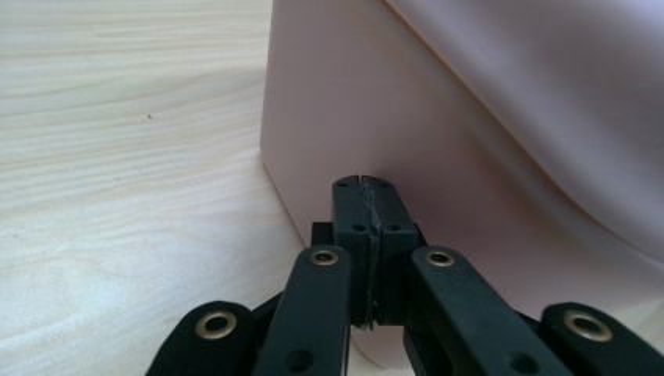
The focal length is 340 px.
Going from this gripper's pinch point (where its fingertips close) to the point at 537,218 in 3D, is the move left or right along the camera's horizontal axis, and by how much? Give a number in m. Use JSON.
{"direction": "right", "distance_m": 0.033}

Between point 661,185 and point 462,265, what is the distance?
0.04 meters

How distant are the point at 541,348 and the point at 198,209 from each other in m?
0.16

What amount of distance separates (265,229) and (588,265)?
142 mm

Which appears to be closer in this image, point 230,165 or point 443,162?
point 443,162

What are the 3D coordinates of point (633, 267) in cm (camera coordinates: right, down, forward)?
(5.6, 1.5, 6.3)

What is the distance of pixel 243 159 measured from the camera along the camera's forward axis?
0.20m

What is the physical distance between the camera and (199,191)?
183 mm

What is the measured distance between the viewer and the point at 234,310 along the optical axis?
2.46 inches

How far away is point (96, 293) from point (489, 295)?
15.4 centimetres

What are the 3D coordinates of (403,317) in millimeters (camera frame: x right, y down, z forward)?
(17, 31, 82)

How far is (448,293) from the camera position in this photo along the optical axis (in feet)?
0.21

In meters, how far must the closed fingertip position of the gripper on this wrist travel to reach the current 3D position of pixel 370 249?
0.03

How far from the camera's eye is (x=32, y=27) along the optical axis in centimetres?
22.5

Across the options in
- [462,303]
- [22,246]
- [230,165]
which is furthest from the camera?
[230,165]

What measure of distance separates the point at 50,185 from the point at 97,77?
8.4 centimetres

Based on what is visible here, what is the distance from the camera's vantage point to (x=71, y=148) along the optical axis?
0.18 m

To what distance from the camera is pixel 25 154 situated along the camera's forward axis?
0.17 m

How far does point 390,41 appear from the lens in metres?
0.09

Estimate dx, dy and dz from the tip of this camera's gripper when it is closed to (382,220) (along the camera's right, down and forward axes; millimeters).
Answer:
(3, 0, -29)

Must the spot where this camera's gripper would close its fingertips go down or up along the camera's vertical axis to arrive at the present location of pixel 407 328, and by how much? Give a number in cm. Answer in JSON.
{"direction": "down", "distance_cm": 2.5}

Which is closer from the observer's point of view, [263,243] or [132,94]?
[263,243]

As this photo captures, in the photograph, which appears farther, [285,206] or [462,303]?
[285,206]

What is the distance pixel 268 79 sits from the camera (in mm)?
168

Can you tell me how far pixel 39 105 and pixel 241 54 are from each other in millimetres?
132

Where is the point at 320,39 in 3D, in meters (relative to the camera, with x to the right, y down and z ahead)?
(-0.004, -0.048, 0.110)

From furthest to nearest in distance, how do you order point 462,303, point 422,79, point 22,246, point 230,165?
point 230,165 > point 22,246 > point 422,79 > point 462,303
